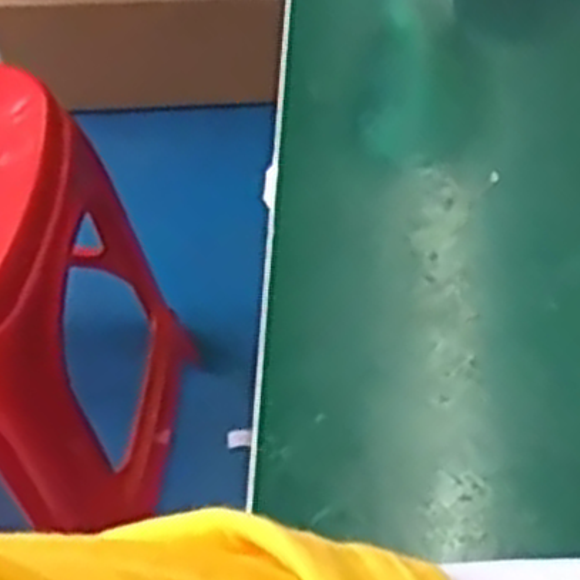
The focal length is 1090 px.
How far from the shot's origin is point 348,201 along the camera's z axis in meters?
0.413

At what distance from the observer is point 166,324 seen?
115.6cm

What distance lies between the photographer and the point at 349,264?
1.310ft

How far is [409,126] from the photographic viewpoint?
429 mm

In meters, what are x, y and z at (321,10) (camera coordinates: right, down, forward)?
(0.014, -0.123, 0.485)

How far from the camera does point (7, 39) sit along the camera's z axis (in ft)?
4.527

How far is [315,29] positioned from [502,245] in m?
0.143

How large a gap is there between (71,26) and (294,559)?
1259mm

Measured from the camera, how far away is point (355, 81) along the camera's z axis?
17.82 inches

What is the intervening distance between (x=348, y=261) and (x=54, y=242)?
0.516 metres

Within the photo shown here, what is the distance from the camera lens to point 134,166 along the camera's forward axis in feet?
4.981

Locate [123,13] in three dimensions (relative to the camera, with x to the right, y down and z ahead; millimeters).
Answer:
(-206, -345, 1402)

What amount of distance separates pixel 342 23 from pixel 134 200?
109.1cm

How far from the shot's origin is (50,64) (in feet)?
4.652

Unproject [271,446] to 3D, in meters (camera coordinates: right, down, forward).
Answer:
(-0.006, 0.052, 0.363)

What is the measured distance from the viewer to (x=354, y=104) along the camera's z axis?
0.440 meters
